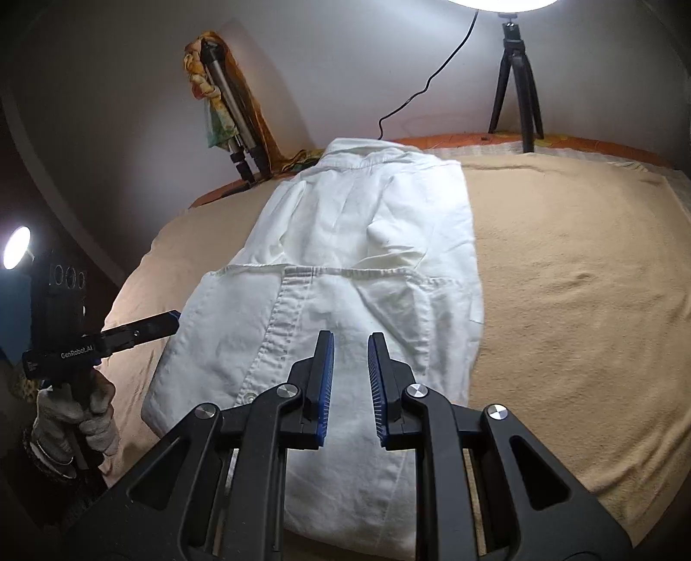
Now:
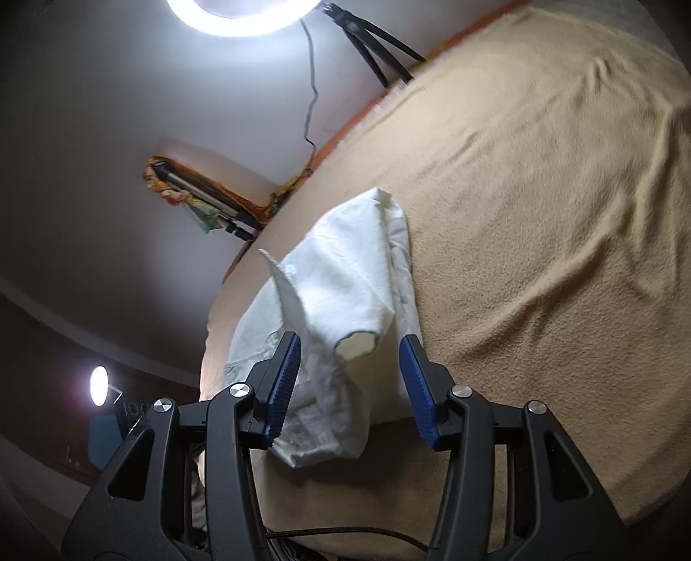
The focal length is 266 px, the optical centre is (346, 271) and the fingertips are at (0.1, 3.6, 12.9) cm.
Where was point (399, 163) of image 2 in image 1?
[491, 238]
